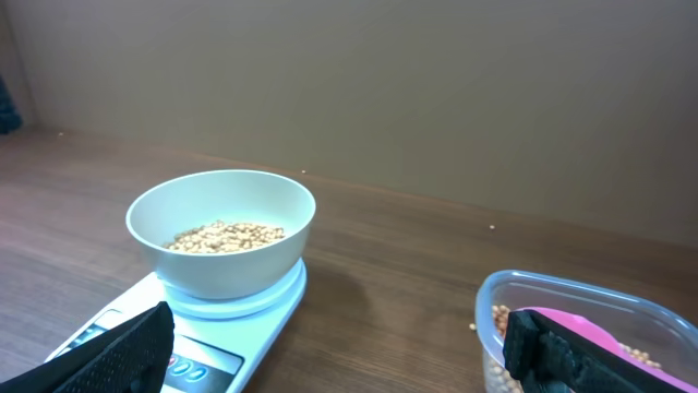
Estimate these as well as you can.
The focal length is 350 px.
From the viewpoint of this photo, the white bowl at 255,197 is 410 mm away.
Right now, the white scale at 226,329 is 242 mm from the gripper tips.
The white bowl at 255,197 is positioned to the gripper's left.
